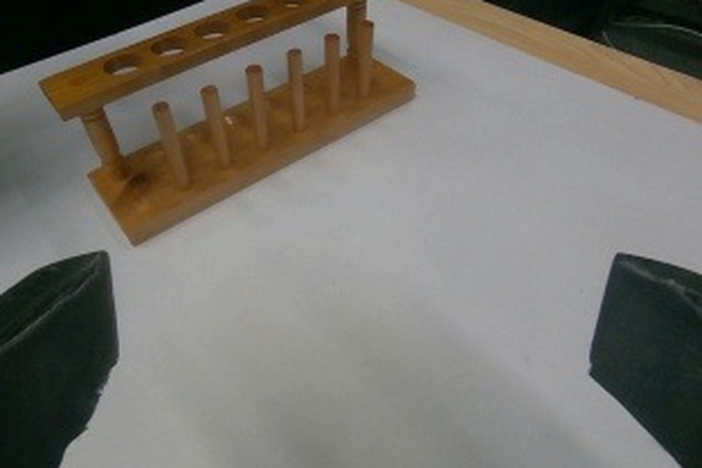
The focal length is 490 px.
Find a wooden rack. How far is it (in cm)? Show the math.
Location: (163, 181)
Edge pixels: (99, 157), (371, 21)
Span in the image = sqrt((371 - 99)**2 + (157 - 21)**2) = 304 px
True span ~ 19.6 cm
Distance from the camera = focal length * true span / span in the image = 490 * 19.6 / 304 = 31.6 cm
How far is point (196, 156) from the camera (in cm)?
33.1
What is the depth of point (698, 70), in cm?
143.7
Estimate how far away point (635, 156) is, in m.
0.327
